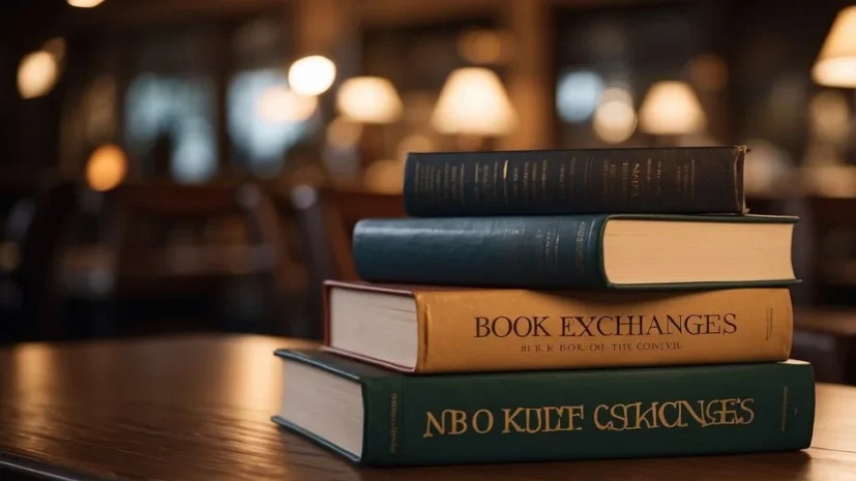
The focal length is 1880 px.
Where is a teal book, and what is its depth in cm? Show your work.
Pixel: (544, 410)
Endpoints: (273, 418), (812, 414)
Span in pixels = √((812 − 273)² + (418 − 414)²) = 539 px
Physical span ≈ 27.0 cm
Depth = focal length × physical span / span in pixels = 1880 × 27.0 / 539 = 94.2 cm
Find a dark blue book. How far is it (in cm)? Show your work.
Pixel: (579, 252)
Endpoints: (353, 249), (789, 252)
Span in pixels = √((789 − 353)² + (252 − 249)²) = 436 px
Physical span ≈ 22.4 cm
Depth = focal length × physical span / span in pixels = 1880 × 22.4 / 436 = 96.6 cm
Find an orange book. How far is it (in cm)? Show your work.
Pixel: (554, 329)
Endpoints: (324, 326), (789, 329)
Span in pixels = √((789 − 324)² + (329 − 326)²) = 465 px
Physical span ≈ 23.6 cm
Depth = focal length × physical span / span in pixels = 1880 × 23.6 / 465 = 95.4 cm
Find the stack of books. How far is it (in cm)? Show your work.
Pixel: (559, 316)
Endpoints: (278, 354), (788, 291)
Span in pixels = √((788 − 278)² + (354 − 291)²) = 514 px
Physical span ≈ 26.1 cm
Depth = focal length × physical span / span in pixels = 1880 × 26.1 / 514 = 95.5 cm
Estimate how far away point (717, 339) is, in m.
0.967
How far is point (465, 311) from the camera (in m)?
0.933
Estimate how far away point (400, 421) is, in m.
0.918
